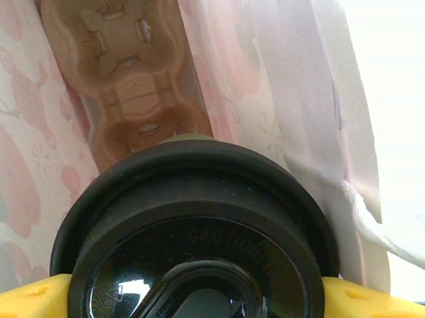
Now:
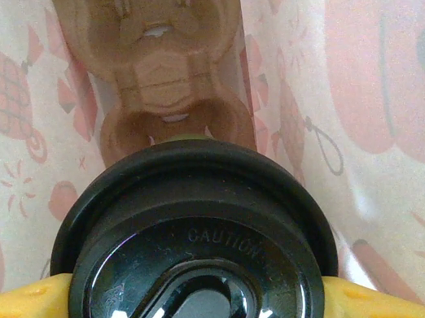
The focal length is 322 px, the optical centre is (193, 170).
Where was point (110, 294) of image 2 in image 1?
moved
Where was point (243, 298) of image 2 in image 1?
moved
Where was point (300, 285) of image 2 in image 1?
moved
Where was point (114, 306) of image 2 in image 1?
moved
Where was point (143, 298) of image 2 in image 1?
moved
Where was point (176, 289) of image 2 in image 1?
moved
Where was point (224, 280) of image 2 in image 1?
moved
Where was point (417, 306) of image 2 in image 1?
on the gripper
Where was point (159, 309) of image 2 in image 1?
moved
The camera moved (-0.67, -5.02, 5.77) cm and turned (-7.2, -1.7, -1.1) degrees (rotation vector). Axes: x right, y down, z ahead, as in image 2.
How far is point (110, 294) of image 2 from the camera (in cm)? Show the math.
Same point in image 1: it moved, so can't triangulate
Depth: about 8.1 cm
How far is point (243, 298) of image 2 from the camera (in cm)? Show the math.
Same point in image 1: it moved, so can't triangulate
Depth: about 8.0 cm
